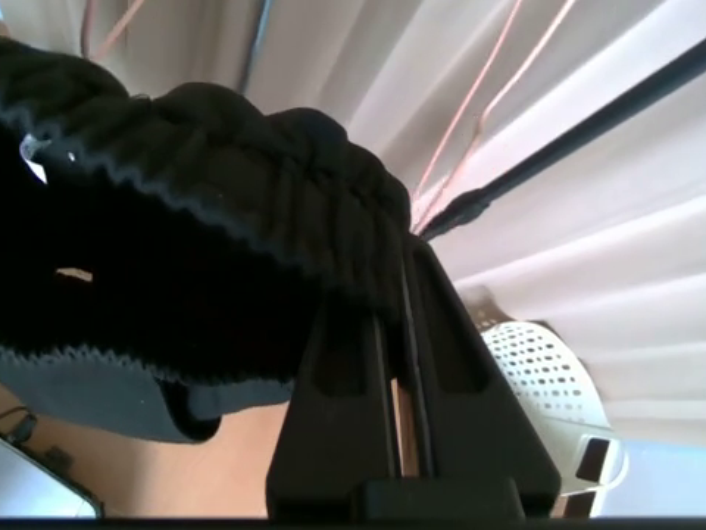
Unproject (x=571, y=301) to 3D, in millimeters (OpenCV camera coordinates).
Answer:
(435, 72, 957)

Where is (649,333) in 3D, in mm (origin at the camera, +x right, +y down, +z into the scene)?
(576, 133, 932)

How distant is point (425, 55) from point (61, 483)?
994mm

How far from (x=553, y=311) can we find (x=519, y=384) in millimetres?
426

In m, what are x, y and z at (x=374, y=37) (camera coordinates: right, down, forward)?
(0.030, -0.312, 0.657)

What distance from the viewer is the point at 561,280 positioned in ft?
3.148

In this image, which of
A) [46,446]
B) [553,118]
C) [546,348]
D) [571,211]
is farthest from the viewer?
[546,348]

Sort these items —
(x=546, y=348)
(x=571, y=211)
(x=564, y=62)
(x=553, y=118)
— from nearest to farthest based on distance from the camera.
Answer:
(x=564, y=62)
(x=553, y=118)
(x=571, y=211)
(x=546, y=348)

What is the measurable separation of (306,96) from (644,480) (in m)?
1.307

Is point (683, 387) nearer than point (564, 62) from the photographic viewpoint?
No

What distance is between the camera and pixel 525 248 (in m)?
0.877

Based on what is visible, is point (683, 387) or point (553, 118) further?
point (683, 387)

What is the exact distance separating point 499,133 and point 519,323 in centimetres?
60.0

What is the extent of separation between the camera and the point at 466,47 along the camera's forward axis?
0.662 metres

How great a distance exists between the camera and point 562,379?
1.243 meters

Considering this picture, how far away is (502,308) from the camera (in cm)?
115.4

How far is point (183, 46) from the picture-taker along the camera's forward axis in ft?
3.028

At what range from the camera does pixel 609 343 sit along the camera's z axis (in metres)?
1.048

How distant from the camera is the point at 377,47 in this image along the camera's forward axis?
659mm

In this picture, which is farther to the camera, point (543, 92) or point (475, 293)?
point (475, 293)

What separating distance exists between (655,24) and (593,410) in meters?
0.958

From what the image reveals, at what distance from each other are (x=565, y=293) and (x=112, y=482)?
1044 mm

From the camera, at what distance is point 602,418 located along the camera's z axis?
1.150 m
